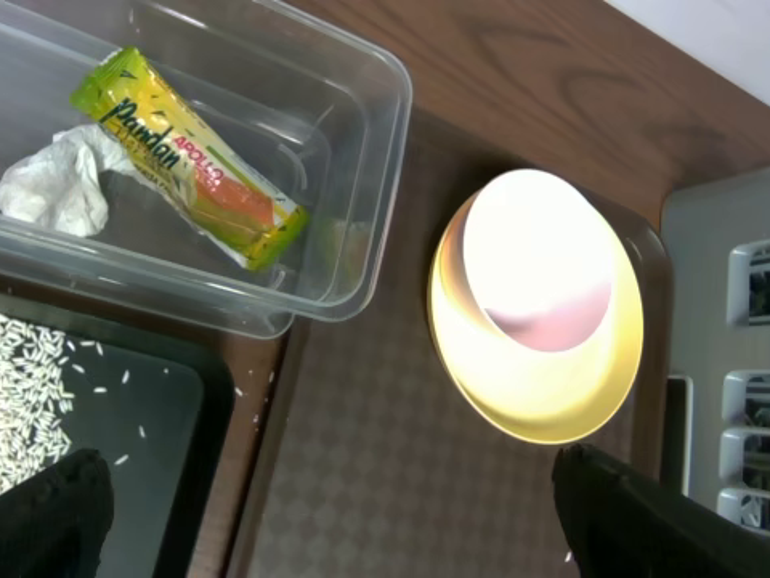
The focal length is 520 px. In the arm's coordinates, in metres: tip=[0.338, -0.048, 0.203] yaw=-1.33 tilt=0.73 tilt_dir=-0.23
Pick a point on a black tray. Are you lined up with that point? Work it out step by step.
Black tray: at (174, 400)
Spot straight below the gripper: (183, 413)
Offset right in the image ~ -0.006 m
Offset up in the image ~ 0.007 m
Image right, in the arm's axes = (cos(yaw), sin(yaw)) = (cos(-1.33), sin(-1.33)) = (0.238, -0.971)
Image up, in the arm's axes = (-sin(yaw), cos(yaw)) = (0.971, 0.238)
Move = offset right * image right + offset up * image up = -0.006 * (0.238, -0.971) + 0.007 * (0.971, 0.238) = (0.005, 0.007) m
Target = tip + move = (0.338, -0.048) + (0.005, 0.007) = (0.343, -0.041) m
Length of the move = sqrt(0.005**2 + 0.007**2) = 0.009 m
Lined up (within 0.02 m)? 0.009 < 0.02, so yes
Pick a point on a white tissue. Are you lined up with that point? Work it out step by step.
White tissue: at (48, 195)
Spot straight below the gripper: (183, 413)
Offset right in the image ~ -0.072 m
Offset up in the image ~ 0.103 m
Image right, in the arm's axes = (cos(yaw), sin(yaw)) = (cos(-1.33), sin(-1.33)) = (0.238, -0.971)
Image up, in the arm's axes = (-sin(yaw), cos(yaw)) = (0.971, 0.238)
Move = offset right * image right + offset up * image up = -0.072 * (0.238, -0.971) + 0.103 * (0.971, 0.238) = (0.083, 0.094) m
Target = tip + move = (0.338, -0.048) + (0.083, 0.094) = (0.421, 0.046) m
Length of the move = sqrt(0.083**2 + 0.094**2) = 0.125 m
Lined up (within 0.02 m)? 0.125 >= 0.02, so no
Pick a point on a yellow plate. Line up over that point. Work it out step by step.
Yellow plate: at (547, 394)
Spot straight below the gripper: (183, 413)
Offset right in the image ~ 0.252 m
Offset up in the image ~ 0.011 m
Image right, in the arm's axes = (cos(yaw), sin(yaw)) = (cos(-1.33), sin(-1.33)) = (0.238, -0.971)
Image up, in the arm's axes = (-sin(yaw), cos(yaw)) = (0.971, 0.238)
Move = offset right * image right + offset up * image up = 0.252 * (0.238, -0.971) + 0.011 * (0.971, 0.238) = (0.071, -0.242) m
Target = tip + move = (0.338, -0.048) + (0.071, -0.242) = (0.409, -0.290) m
Length of the move = sqrt(0.071**2 + (-0.242)**2) = 0.252 m
Lined up before the move (within 0.02 m)? 0.252 >= 0.02, so no
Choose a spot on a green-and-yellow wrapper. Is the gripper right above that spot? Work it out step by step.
Green-and-yellow wrapper: at (226, 199)
Spot straight below the gripper: (183, 413)
Offset right in the image ~ 0.015 m
Offset up in the image ~ 0.119 m
Image right, in the arm's axes = (cos(yaw), sin(yaw)) = (cos(-1.33), sin(-1.33)) = (0.238, -0.971)
Image up, in the arm's axes = (-sin(yaw), cos(yaw)) = (0.971, 0.238)
Move = offset right * image right + offset up * image up = 0.015 * (0.238, -0.971) + 0.119 * (0.971, 0.238) = (0.119, 0.014) m
Target = tip + move = (0.338, -0.048) + (0.119, 0.014) = (0.457, -0.034) m
Length of the move = sqrt(0.119**2 + 0.014**2) = 0.120 m
Lined up (within 0.02 m)? 0.120 >= 0.02, so no
